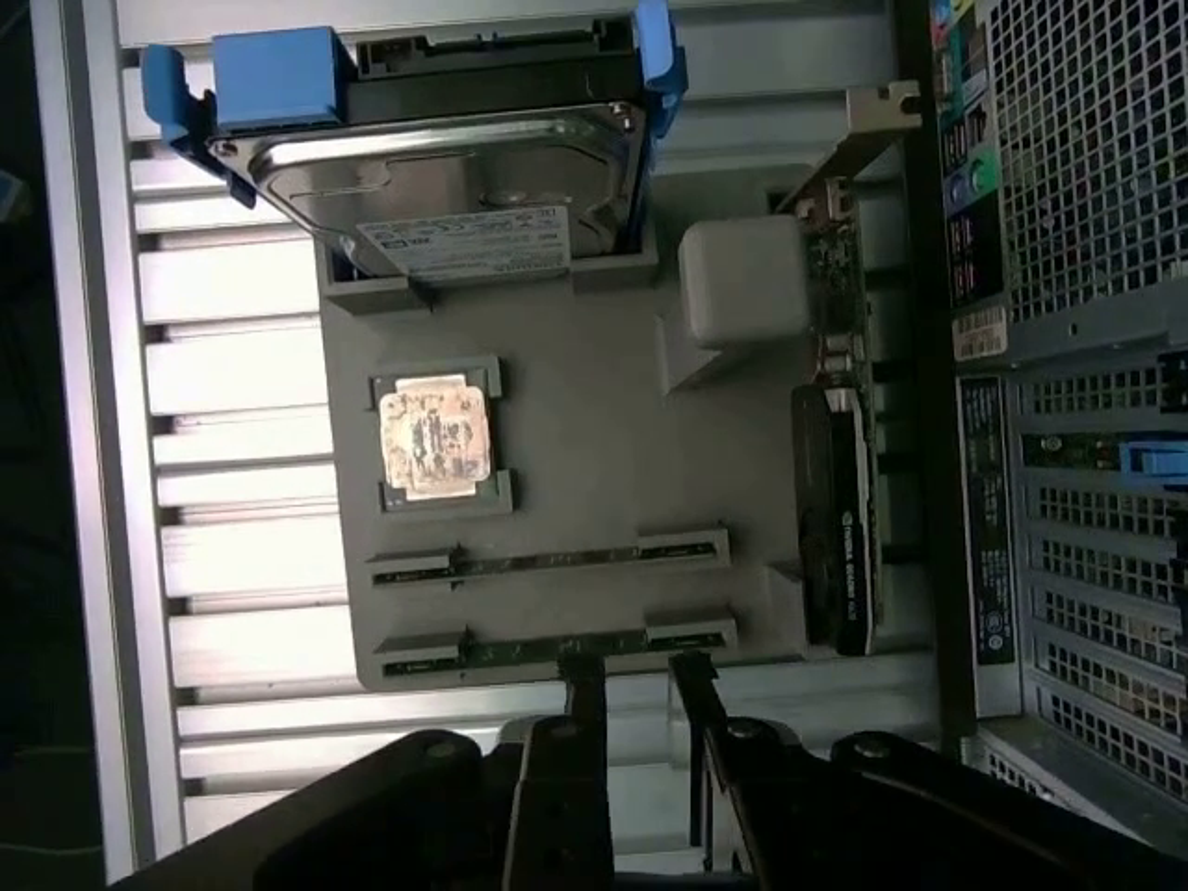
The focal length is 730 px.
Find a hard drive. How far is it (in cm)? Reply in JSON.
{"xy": [479, 158], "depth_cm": 17.3}
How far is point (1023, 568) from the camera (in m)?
0.294
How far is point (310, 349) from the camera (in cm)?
31.2
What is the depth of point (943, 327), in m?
0.300
